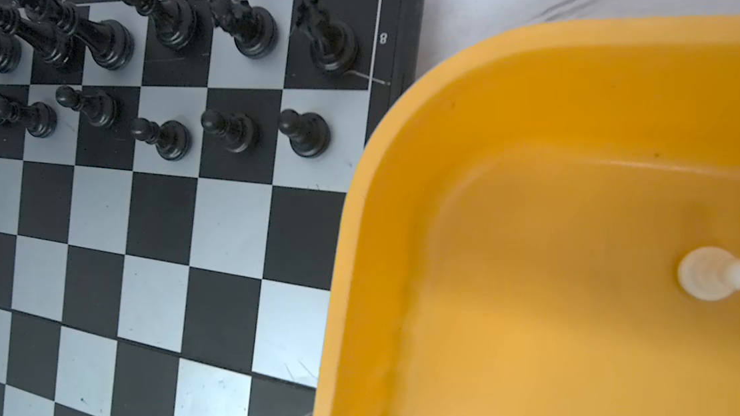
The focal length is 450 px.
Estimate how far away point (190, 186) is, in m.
0.192
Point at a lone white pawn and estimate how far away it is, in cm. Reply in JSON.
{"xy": [715, 275], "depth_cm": 13.8}
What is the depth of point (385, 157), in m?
0.117
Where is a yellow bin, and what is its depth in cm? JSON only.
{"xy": [615, 93], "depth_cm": 11.8}
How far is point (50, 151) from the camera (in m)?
0.219
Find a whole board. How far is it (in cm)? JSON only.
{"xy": [129, 275], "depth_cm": 20.3}
